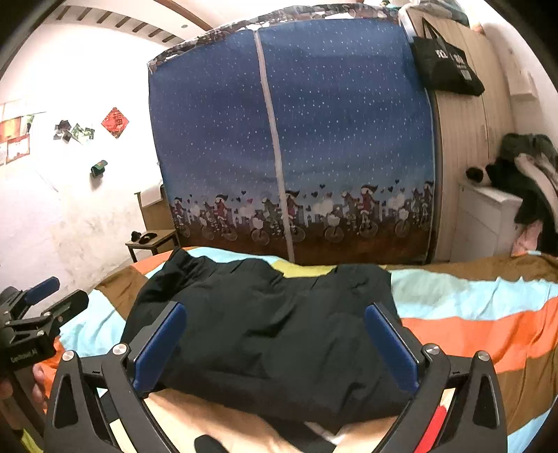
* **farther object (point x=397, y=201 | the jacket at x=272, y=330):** Point x=397, y=201
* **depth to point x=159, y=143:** 1.068 metres
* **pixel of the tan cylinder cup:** Not in this picture
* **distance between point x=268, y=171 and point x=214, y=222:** 0.435 metres
